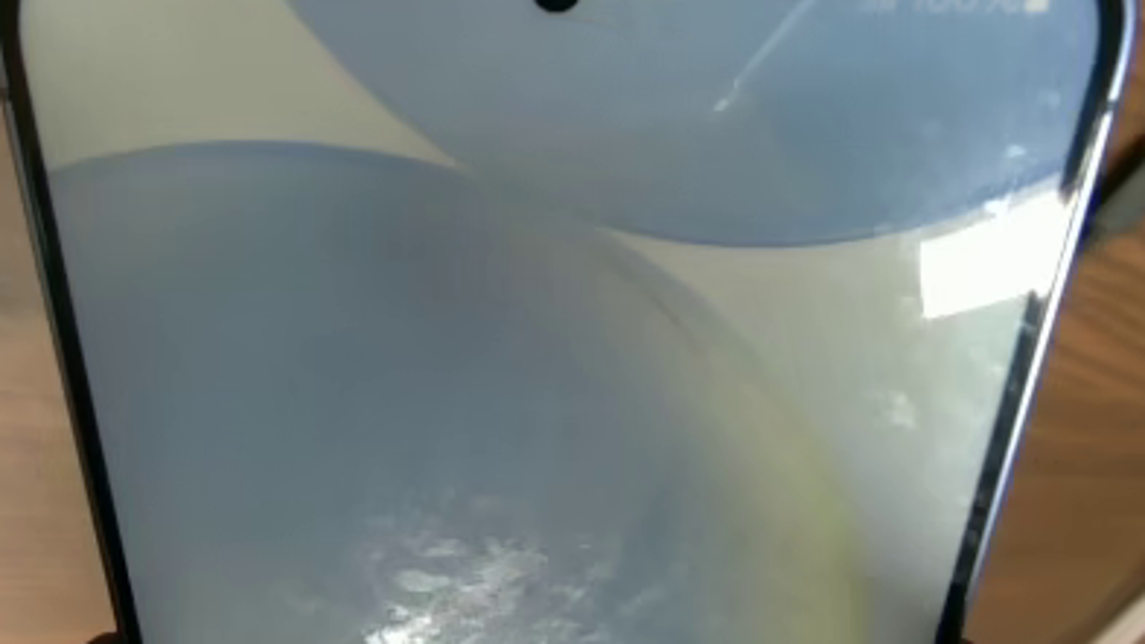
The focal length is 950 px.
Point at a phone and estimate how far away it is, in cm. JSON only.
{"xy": [555, 193], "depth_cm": 6.7}
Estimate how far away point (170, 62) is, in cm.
6.4
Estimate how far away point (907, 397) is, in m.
0.073
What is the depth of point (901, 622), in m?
0.083
